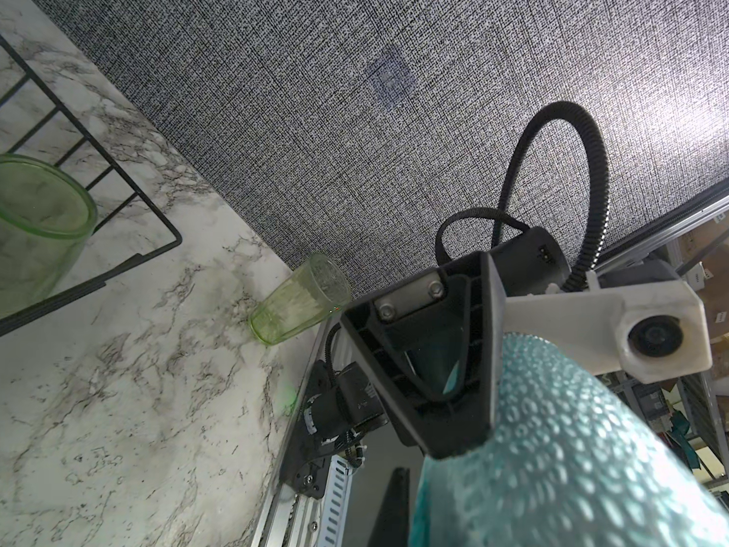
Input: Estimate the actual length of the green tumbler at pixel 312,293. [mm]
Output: Approximately 150 mm.
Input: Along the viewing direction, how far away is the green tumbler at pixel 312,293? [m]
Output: It's 0.447 m away.
